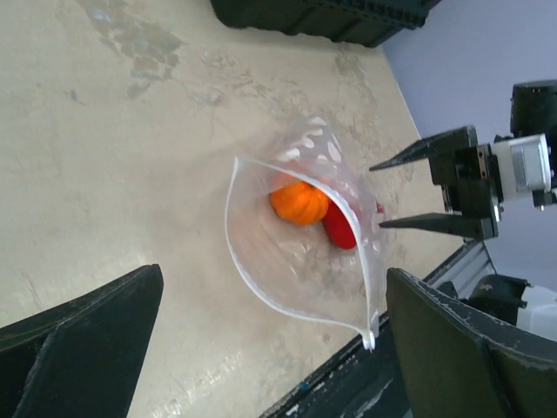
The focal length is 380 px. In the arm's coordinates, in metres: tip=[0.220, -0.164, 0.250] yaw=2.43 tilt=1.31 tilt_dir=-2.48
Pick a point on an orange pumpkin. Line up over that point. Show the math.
Orange pumpkin: pixel (300, 204)
Going straight down, the gripper lands at: (111, 324)
Error right in the picture ~ 0.175 m
Error up in the picture ~ 0.147 m
Picture right, in the arm's axes = (cos(yaw), sin(yaw)) = (cos(2.43), sin(2.43)) = (-0.757, 0.653)
Picture up, in the arm's axes = (-sin(yaw), cos(yaw)) = (-0.653, -0.757)
Move = error right * picture right + error up * picture up = 0.175 * (-0.757, 0.653) + 0.147 * (-0.653, -0.757) = (-0.228, 0.003) m
Goal = tip + move = (0.220, -0.164) + (-0.228, 0.003) = (-0.008, -0.161) m
Length of the move = sqrt((-0.228)**2 + 0.003**2) = 0.228 m
Lined up already (within 0.02 m)? 0.228 >= 0.02, so no
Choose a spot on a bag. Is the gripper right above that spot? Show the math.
Bag: pixel (320, 282)
Going straight down, the gripper lands at: (111, 324)
Error right in the picture ~ 0.248 m
Error up in the picture ~ 0.072 m
Picture right, in the arm's axes = (cos(yaw), sin(yaw)) = (cos(2.43), sin(2.43)) = (-0.757, 0.653)
Picture up, in the arm's axes = (-sin(yaw), cos(yaw)) = (-0.653, -0.757)
Move = error right * picture right + error up * picture up = 0.248 * (-0.757, 0.653) + 0.072 * (-0.653, -0.757) = (-0.235, 0.107) m
Goal = tip + move = (0.220, -0.164) + (-0.235, 0.107) = (-0.015, -0.057) m
Length of the move = sqrt((-0.235)**2 + 0.107**2) = 0.258 m
Lined up (within 0.02 m)? 0.258 >= 0.02, so no
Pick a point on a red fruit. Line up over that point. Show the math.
Red fruit: pixel (336, 224)
Going straight down, the gripper lands at: (111, 324)
Error right in the picture ~ 0.253 m
Error up in the picture ~ 0.147 m
Picture right, in the arm's axes = (cos(yaw), sin(yaw)) = (cos(2.43), sin(2.43)) = (-0.757, 0.653)
Picture up, in the arm's axes = (-sin(yaw), cos(yaw)) = (-0.653, -0.757)
Move = error right * picture right + error up * picture up = 0.253 * (-0.757, 0.653) + 0.147 * (-0.653, -0.757) = (-0.288, 0.054) m
Goal = tip + move = (0.220, -0.164) + (-0.288, 0.054) = (-0.068, -0.110) m
Length of the move = sqrt((-0.288)**2 + 0.054**2) = 0.293 m
Lined up already (within 0.02 m)? 0.293 >= 0.02, so no
